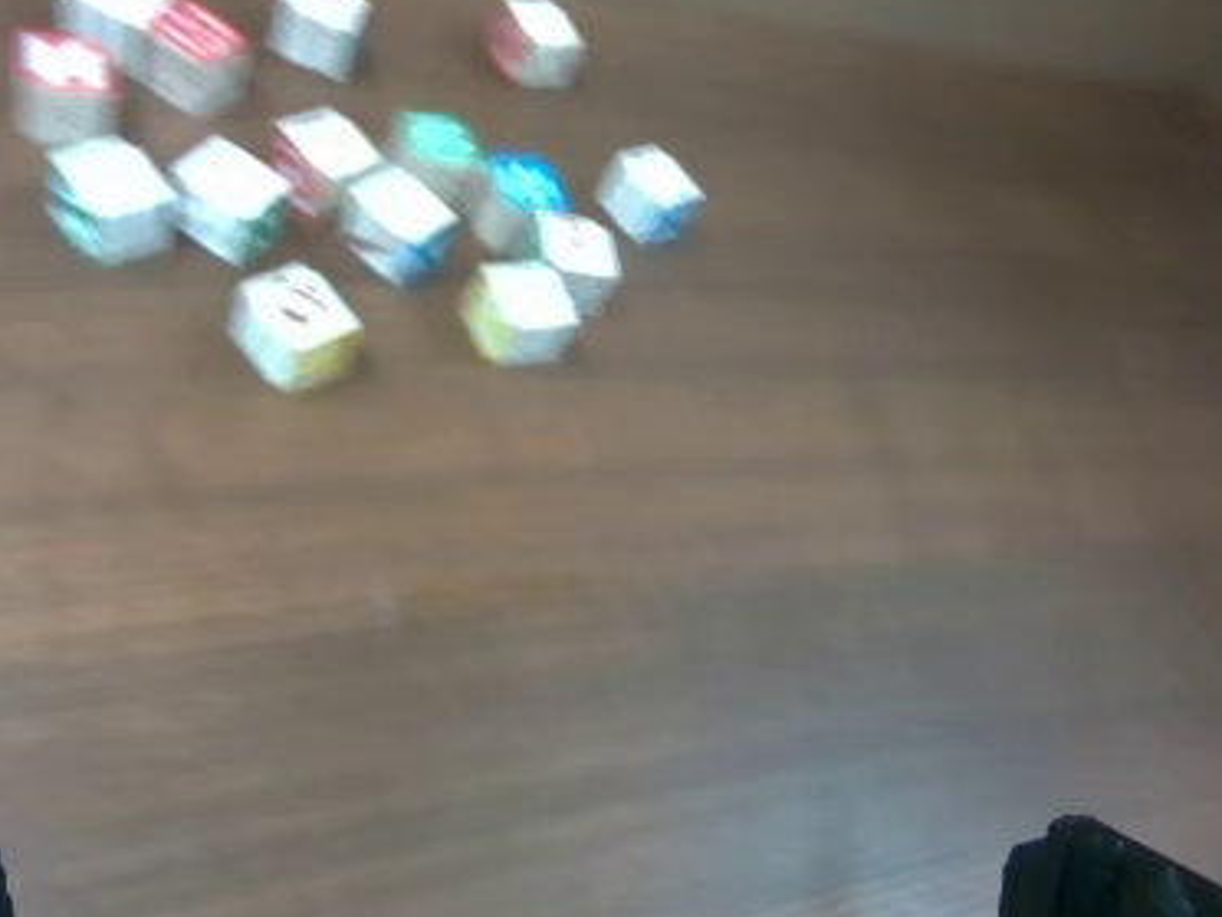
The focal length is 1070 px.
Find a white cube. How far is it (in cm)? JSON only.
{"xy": [320, 11], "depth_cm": 48.4}
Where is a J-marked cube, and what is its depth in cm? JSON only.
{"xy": [294, 317], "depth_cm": 38.9}
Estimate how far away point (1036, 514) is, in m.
0.53
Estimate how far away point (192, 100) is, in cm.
45.8
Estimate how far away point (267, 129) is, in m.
0.47
